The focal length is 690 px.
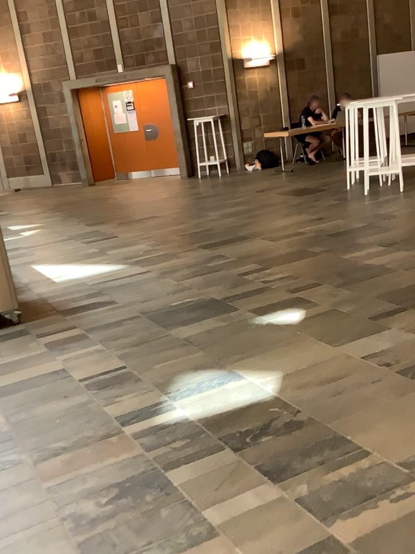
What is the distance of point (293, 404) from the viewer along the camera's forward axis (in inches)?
131

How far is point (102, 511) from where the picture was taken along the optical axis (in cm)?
262

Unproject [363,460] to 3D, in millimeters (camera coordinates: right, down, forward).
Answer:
(632, 739, 2718)

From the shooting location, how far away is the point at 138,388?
3.74 metres

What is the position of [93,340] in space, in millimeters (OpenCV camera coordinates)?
(-772, 432, 4660)

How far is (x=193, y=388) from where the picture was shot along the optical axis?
3.64m

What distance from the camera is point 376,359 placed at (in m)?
3.71

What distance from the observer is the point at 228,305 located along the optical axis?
16.3 feet

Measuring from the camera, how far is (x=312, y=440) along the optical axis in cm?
293

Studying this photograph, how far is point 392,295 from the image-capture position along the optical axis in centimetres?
470

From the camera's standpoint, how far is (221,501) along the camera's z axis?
2.57 meters

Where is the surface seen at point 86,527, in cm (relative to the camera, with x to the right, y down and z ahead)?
(-45, 93, 253)
